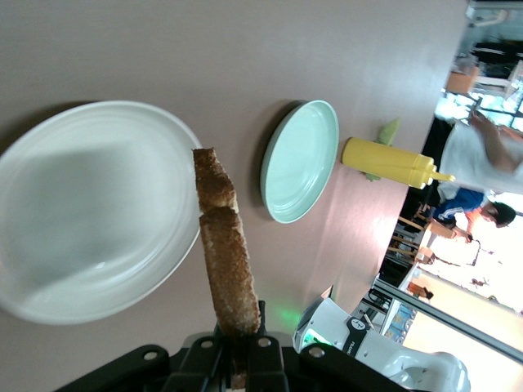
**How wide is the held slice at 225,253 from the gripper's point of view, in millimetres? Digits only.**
16

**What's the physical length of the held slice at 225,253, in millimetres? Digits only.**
86

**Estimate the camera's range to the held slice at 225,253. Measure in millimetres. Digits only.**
119

